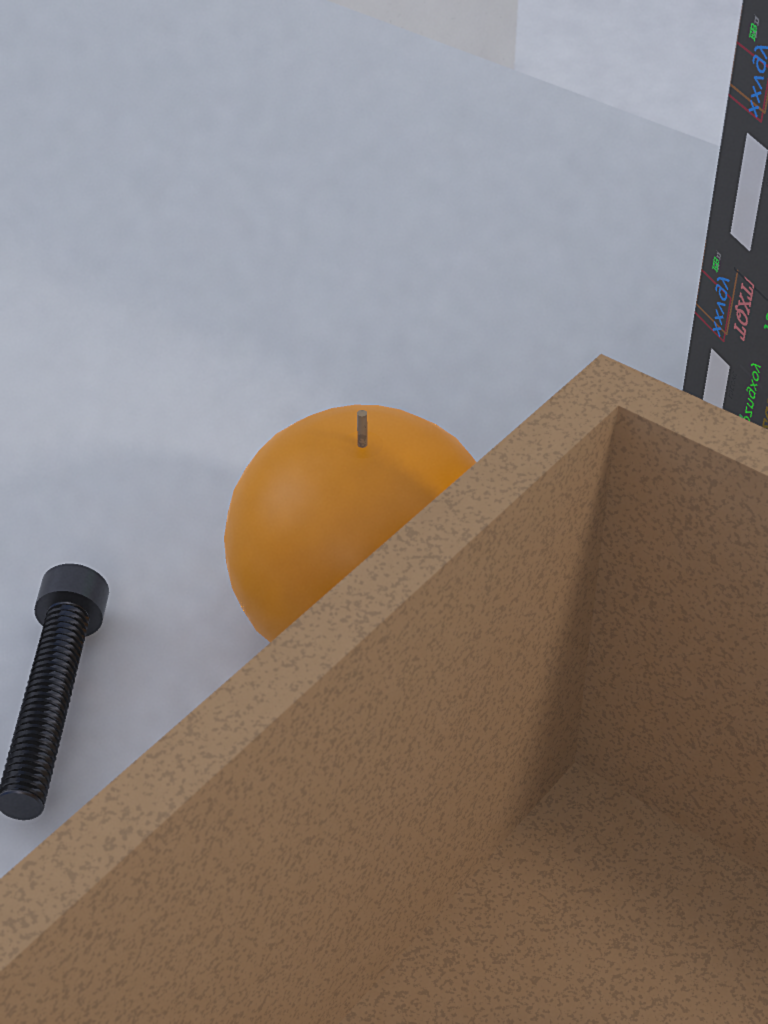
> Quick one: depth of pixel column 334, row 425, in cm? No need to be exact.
43 centimetres
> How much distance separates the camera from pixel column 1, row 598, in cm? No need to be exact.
48 centimetres
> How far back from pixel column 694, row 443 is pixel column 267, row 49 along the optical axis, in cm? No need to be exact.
37 centimetres
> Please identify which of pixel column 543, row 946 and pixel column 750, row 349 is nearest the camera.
Pixel column 543, row 946
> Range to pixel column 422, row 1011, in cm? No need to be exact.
38 centimetres
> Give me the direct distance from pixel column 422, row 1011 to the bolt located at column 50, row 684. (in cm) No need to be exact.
13 centimetres
